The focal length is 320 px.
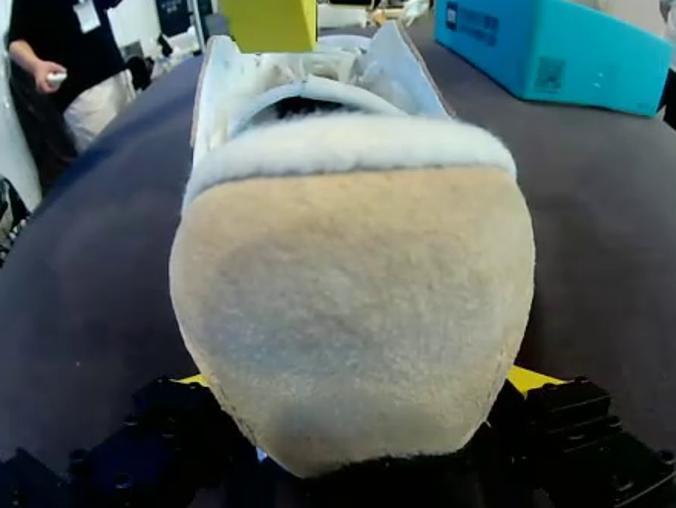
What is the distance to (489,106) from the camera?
29.9 centimetres

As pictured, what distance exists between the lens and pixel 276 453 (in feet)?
0.217

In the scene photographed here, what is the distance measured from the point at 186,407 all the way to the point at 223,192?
0.053m

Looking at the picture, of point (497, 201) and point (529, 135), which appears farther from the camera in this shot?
point (529, 135)

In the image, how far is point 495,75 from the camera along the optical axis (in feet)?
1.148

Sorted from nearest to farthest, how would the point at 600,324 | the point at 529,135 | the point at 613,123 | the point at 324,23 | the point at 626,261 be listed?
the point at 600,324
the point at 626,261
the point at 529,135
the point at 613,123
the point at 324,23

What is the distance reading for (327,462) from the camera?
0.065 meters

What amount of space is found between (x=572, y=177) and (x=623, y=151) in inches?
4.90

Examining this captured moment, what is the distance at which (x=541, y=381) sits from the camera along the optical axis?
0.075m

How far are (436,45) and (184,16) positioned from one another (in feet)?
15.023

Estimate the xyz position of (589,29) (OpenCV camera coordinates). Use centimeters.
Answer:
(28.8, -26.8, 22.2)

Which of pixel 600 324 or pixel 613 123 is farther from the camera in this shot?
pixel 613 123

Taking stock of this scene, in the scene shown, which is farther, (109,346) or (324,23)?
(324,23)

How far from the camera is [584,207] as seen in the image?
182 millimetres

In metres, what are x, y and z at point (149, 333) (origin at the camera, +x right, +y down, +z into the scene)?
(-0.107, 0.045, 0.156)

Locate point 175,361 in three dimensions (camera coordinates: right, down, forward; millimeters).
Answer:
(-84, 54, 144)

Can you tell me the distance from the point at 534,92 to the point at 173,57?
155.62 inches

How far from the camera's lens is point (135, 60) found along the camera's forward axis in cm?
239.1

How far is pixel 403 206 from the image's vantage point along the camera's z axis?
0.048 metres

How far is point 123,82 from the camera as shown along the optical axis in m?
0.886

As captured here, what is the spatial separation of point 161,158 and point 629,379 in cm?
41.6

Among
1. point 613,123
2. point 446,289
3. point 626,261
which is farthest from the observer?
point 613,123

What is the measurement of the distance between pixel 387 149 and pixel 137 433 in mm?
81
